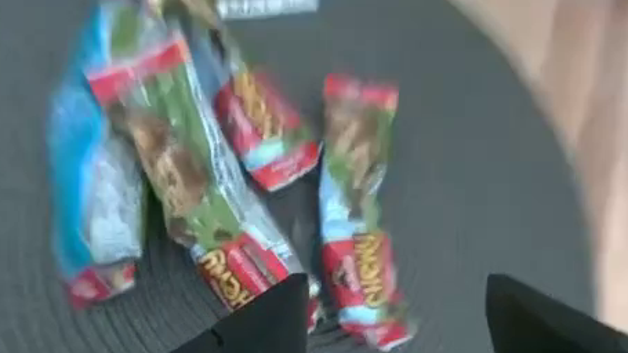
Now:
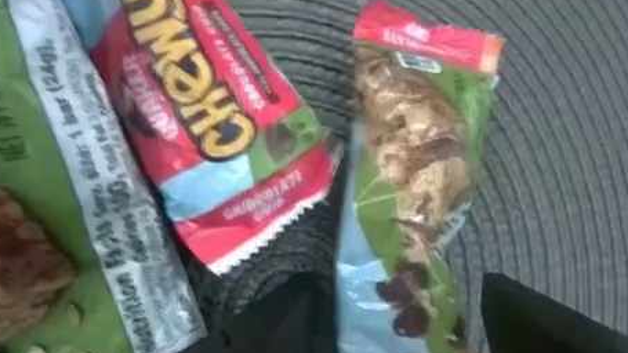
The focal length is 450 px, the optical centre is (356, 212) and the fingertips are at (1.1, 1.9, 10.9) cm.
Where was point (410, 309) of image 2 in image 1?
[355, 209]
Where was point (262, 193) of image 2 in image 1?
[288, 161]
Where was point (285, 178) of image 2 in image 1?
[297, 155]
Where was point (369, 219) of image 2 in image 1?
[333, 170]
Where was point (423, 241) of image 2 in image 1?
[360, 179]
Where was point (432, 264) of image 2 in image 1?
[366, 189]
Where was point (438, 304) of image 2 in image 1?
[369, 207]
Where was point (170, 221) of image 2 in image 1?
[247, 171]
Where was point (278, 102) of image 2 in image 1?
[292, 122]
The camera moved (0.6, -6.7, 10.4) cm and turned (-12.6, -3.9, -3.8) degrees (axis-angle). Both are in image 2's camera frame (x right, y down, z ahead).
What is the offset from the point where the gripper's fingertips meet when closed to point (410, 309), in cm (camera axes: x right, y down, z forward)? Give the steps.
In image 1: (355, 209)
Lens distortion: small
Corrected for the turn = (355, 209) rotated by (12.6, 3.9, 3.8) degrees = (390, 109)
Shift in y = 109 - 309 = -200 px
Pixels from centre = 109 - 212 = -103 px
Depth = (focal length × move down - pixels from centre × move ahead) / shift = (450 × (-6.7) - (-103) × 10.4) / (-200) = (-3015 - (-1071.2)) / (-200) = -1943.8 / (-200) = 9.7 cm
Right of the camera = (x - centre x) × depth / focal length = (410 - 356) × 9.7 / 450 = 1.2 cm
Down from the camera = (y - centre y) × depth / focal length = (309 - 212) × 9.7 / 450 = 2.1 cm
From the fingertips = (right, down, depth) - fingertips = (1.2, 2.1, 9.7) - (1.1, 1.9, 10.9) = (0.1, 0.2, -1.2) cm
Would closing now pinch that exact spot? yes
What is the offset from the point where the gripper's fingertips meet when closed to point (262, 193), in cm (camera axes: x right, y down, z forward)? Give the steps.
In image 1: (288, 161)
Lens distortion: small
Corrected for the turn = (288, 161) rotated by (12.6, 3.9, 3.8) degrees = (324, 54)
Shift in y = 54 - 193 = -139 px
Pixels from centre = 54 - 212 = -158 px
Depth = (focal length × move down - pixels from centre × move ahead) / shift = (450 × (-6.7) - (-158) × 10.4) / (-139) = (-3015 - (-1643.2)) / (-139) = -1371.8 / (-139) = 9.9 cm
Right of the camera = (x - centre x) × depth / focal length = (262 - 356) × 9.9 / 450 = -2.1 cm
Down from the camera = (y - centre y) × depth / focal length = (193 - 212) × 9.9 / 450 = -0.4 cm
From the fingertips = (right, down, depth) - fingertips = (-2.1, -0.4, 9.9) - (1.1, 1.9, 10.9) = (-3.2, -2.3, -1.0) cm
Would closing now pinch that exact spot? no
